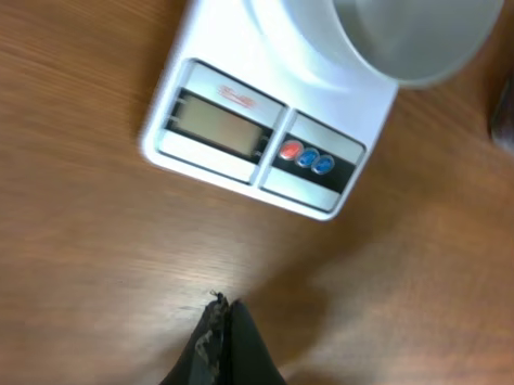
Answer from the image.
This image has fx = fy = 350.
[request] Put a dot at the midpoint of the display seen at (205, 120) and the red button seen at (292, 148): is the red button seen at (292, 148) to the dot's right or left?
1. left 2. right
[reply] 2
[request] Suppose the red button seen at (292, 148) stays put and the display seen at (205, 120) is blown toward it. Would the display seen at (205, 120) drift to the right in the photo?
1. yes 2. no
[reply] 1
